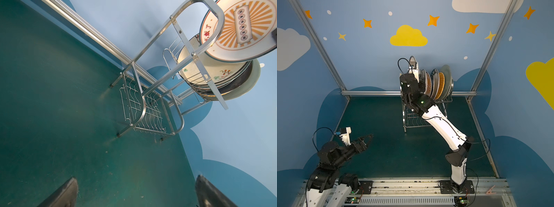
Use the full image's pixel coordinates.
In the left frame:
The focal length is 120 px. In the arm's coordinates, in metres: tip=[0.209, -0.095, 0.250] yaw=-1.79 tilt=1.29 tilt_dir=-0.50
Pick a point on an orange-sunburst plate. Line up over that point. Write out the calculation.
Orange-sunburst plate: at (239, 27)
Where the gripper would land: (49, 204)
Gap right in the image ≈ 0.180 m
Gap up in the image ≈ 0.326 m
Image right, in the arm's axes = (cos(yaw), sin(yaw)) = (cos(-1.79), sin(-1.79)) = (-0.217, -0.976)
Image up, in the arm's axes = (-sin(yaw), cos(yaw)) = (0.976, -0.217)
Move = gap right * image right + gap up * image up = 0.180 * (-0.217, -0.976) + 0.326 * (0.976, -0.217) = (0.279, -0.246) m
Target = tip + move = (0.209, -0.095) + (0.279, -0.246) = (0.488, -0.341) m
Length of the move = sqrt(0.279^2 + (-0.246)^2) = 0.372 m
Lined up before moving (within 0.02 m)? 0.372 >= 0.02, so no
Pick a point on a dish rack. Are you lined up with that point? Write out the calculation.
Dish rack: at (143, 107)
Where the gripper would land: (49, 204)
Gap right in the image ≈ 0.123 m
Gap up in the image ≈ 0.218 m
Image right, in the arm's axes = (cos(yaw), sin(yaw)) = (cos(-1.79), sin(-1.79)) = (-0.217, -0.976)
Image up, in the arm's axes = (-sin(yaw), cos(yaw)) = (0.976, -0.217)
Move = gap right * image right + gap up * image up = 0.123 * (-0.217, -0.976) + 0.218 * (0.976, -0.217) = (0.186, -0.167) m
Target = tip + move = (0.209, -0.095) + (0.186, -0.167) = (0.395, -0.262) m
Length of the move = sqrt(0.186^2 + (-0.167)^2) = 0.250 m
Lined up (within 0.02 m)? 0.250 >= 0.02, so no
